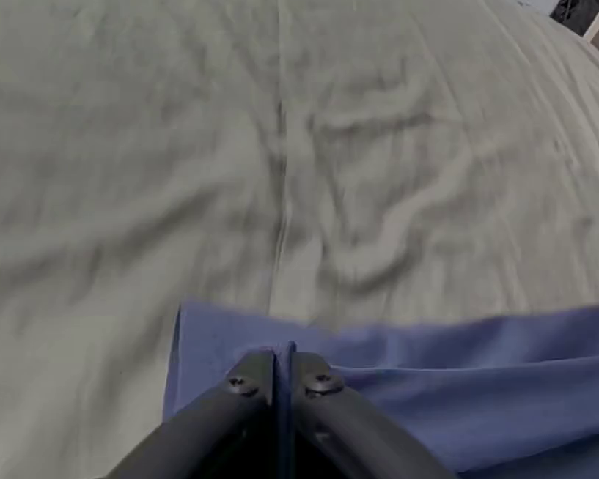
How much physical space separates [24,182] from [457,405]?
26.4 cm

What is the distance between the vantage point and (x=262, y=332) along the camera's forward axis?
20.4 centimetres

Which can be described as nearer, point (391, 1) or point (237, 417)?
point (237, 417)

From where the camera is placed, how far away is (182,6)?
1.221 ft

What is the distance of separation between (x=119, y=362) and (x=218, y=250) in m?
0.084

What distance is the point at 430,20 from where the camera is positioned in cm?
58.0

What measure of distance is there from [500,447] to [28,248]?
258 mm

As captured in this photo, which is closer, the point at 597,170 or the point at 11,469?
the point at 11,469

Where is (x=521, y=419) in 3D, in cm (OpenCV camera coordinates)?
(11.3, 9.6, 18.5)

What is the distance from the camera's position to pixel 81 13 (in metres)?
0.317

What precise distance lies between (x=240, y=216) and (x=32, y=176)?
0.131m

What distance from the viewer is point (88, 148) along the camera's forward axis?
240 mm

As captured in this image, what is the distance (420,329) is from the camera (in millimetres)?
246

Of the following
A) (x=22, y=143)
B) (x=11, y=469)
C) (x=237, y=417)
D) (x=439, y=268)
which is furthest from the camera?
(x=439, y=268)

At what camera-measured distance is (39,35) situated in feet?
0.927

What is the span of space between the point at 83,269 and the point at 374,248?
0.586 ft

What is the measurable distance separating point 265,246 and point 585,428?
219 mm

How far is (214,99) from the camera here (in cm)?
30.4

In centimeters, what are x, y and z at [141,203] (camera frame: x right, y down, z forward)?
(-9.2, -1.9, 23.1)

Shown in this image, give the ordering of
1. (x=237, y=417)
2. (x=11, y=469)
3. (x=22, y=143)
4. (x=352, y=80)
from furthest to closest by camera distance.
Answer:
1. (x=352, y=80)
2. (x=22, y=143)
3. (x=11, y=469)
4. (x=237, y=417)

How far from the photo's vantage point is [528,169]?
412 millimetres

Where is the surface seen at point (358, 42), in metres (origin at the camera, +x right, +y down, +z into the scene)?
(0.071, -0.228, 0.444)

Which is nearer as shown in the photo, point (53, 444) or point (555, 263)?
point (53, 444)
